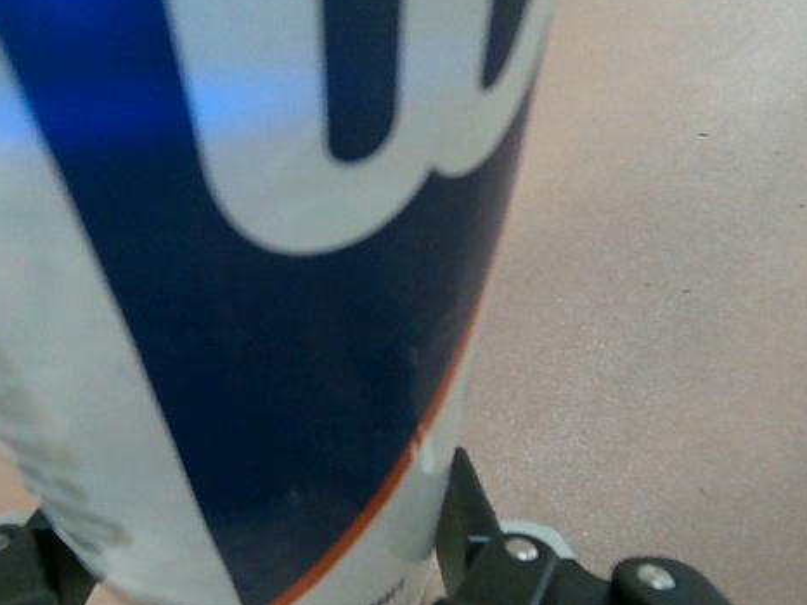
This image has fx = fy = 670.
- my fingertips and the can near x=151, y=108, less than 69 millimetres apart?
A) Yes
B) No
- B)
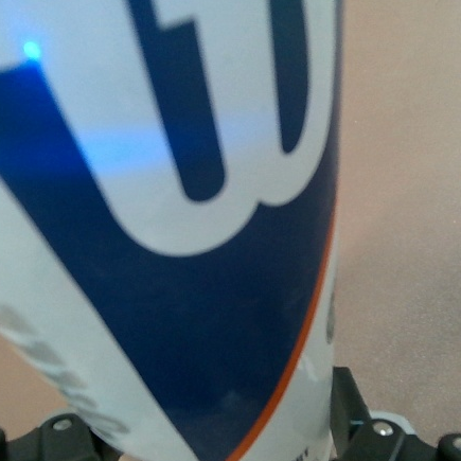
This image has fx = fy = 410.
- my fingertips and the can, less than 57 millimetres apart?
A) No
B) Yes
- A)
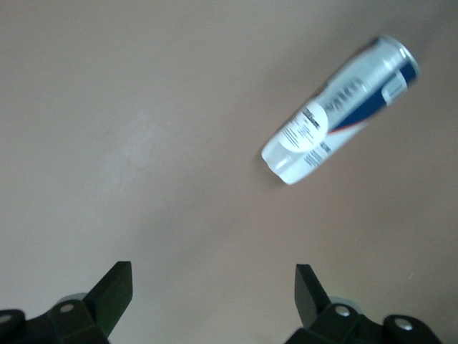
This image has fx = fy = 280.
- my fingertips and the can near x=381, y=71, less than 180 millimetres apart?
A) No
B) Yes
- A)
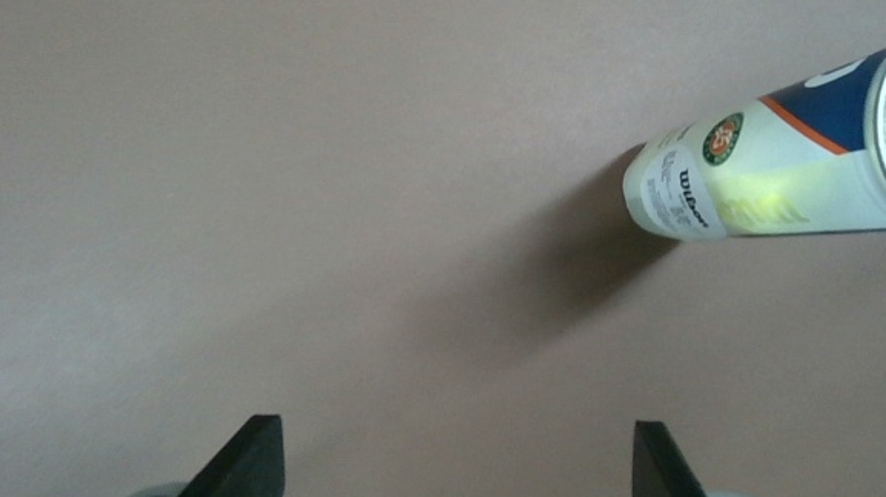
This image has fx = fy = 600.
- my fingertips and the can, less than 100 millimetres apart?
A) Yes
B) No
- B)
